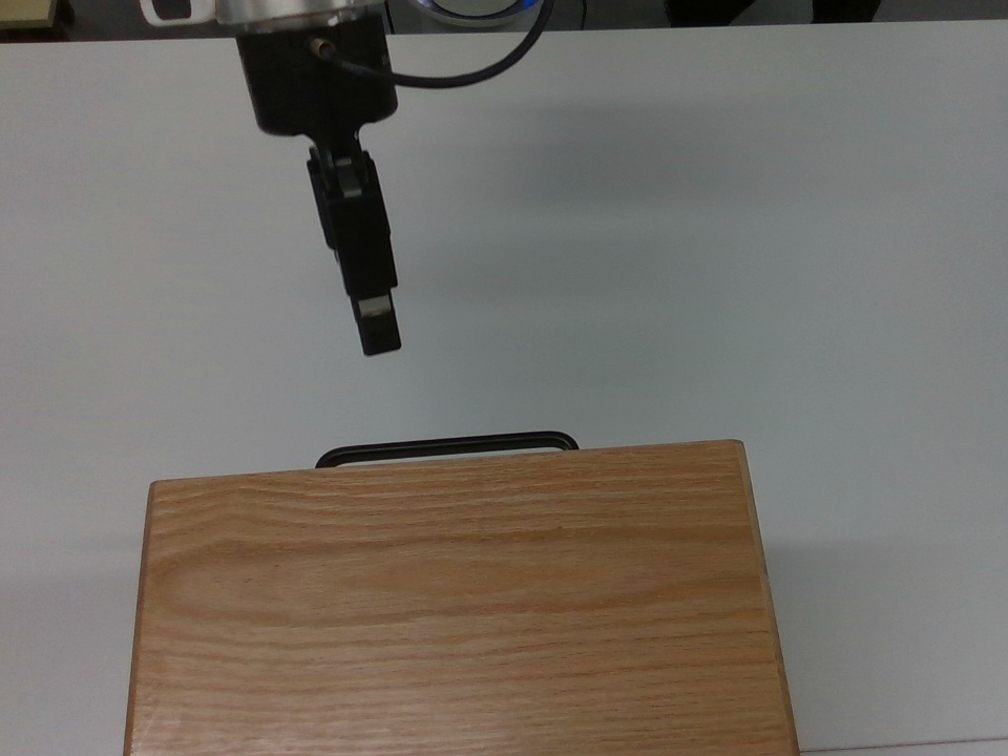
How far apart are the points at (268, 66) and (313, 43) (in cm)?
5.5
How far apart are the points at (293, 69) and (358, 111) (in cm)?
3.7
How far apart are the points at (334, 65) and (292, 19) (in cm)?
2.8
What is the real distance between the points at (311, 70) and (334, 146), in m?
0.038
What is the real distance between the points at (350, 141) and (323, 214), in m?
0.045
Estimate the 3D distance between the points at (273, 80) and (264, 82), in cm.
0.7
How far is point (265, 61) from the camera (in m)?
0.461
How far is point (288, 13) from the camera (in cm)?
44.1
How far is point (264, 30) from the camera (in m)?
0.462
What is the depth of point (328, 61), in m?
0.461
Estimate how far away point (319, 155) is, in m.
0.479
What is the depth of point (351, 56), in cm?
46.5
